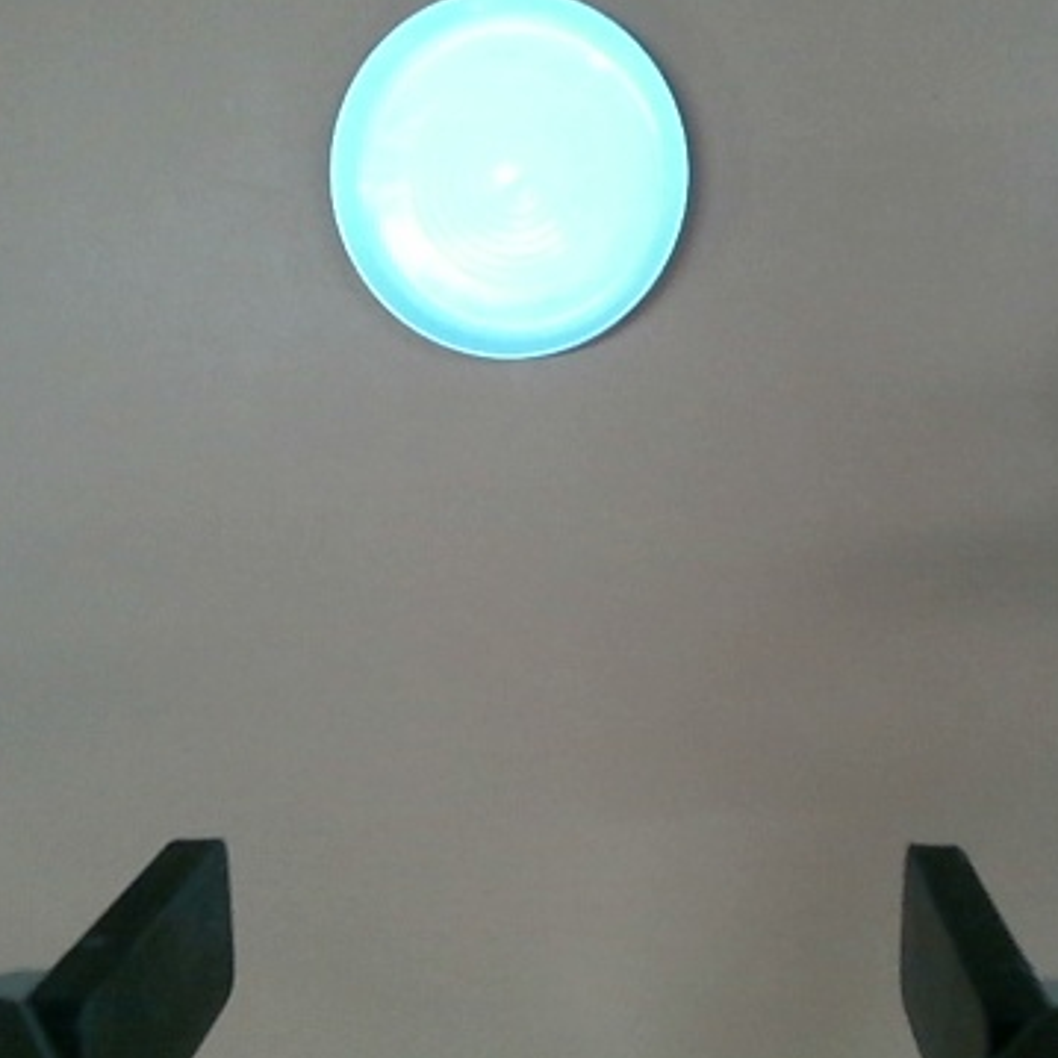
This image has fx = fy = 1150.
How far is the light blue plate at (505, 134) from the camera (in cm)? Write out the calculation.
Physical span ≈ 18.5 cm
Edges: (331, 173), (688, 173)
Span in the image = 688 − 331 = 357 px
Depth = focal length × physical span ÷ span in the image = 1150 × 18.5 ÷ 357 = 59.6 cm
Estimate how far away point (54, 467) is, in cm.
64.3
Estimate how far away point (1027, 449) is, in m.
0.60
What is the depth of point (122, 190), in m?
0.62
